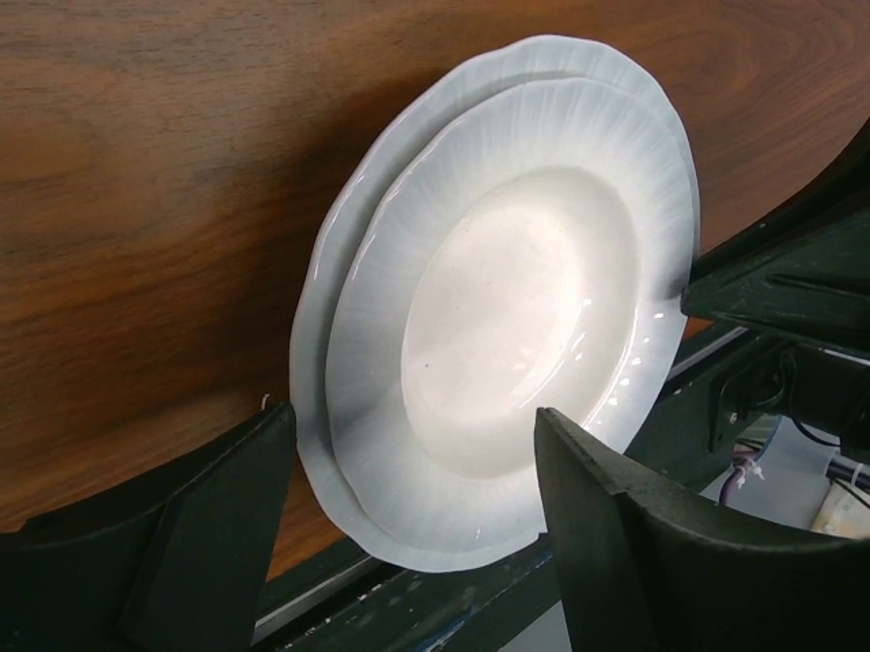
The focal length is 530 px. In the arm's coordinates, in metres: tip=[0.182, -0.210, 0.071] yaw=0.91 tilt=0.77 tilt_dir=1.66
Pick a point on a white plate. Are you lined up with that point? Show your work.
White plate: at (518, 277)
Where the gripper would land if lowered vertically: (379, 392)
Error right in the image ≈ 0.079 m
Error up in the image ≈ 0.020 m
Image right, in the arm's axes = (cos(yaw), sin(yaw)) = (cos(0.91), sin(0.91)) = (0.614, 0.790)
Image up, in the arm's axes = (-sin(yaw), cos(yaw)) = (-0.790, 0.614)
Move = error right * image right + error up * image up = 0.079 * (0.614, 0.790) + 0.020 * (-0.790, 0.614) = (0.033, 0.075) m
Target = tip + move = (0.182, -0.210) + (0.033, 0.075) = (0.215, -0.135) m
Length of the move = sqrt(0.033^2 + 0.075^2) = 0.082 m
Lined up (within 0.02 m)? 0.082 >= 0.02, so no
